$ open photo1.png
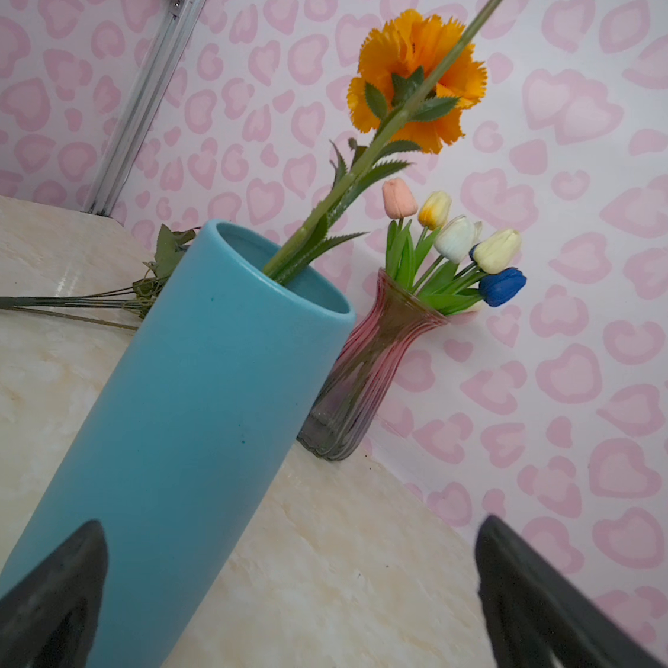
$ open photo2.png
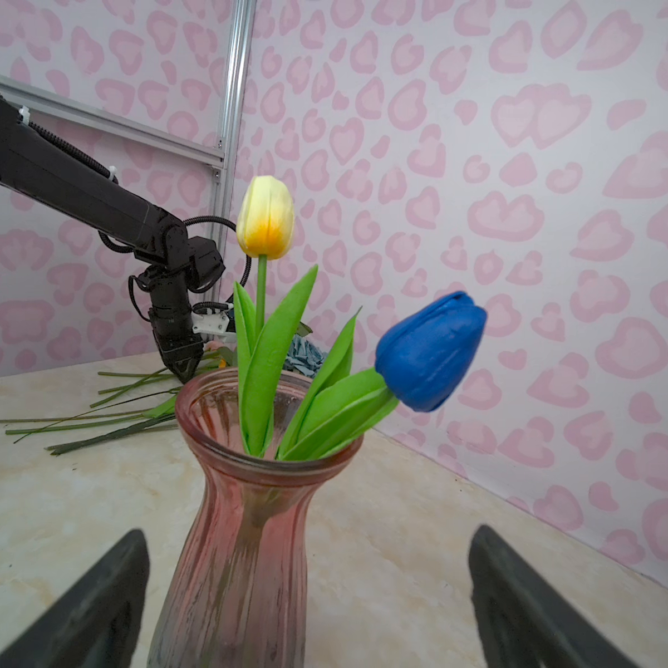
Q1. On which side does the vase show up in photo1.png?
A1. left

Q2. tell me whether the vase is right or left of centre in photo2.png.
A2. left

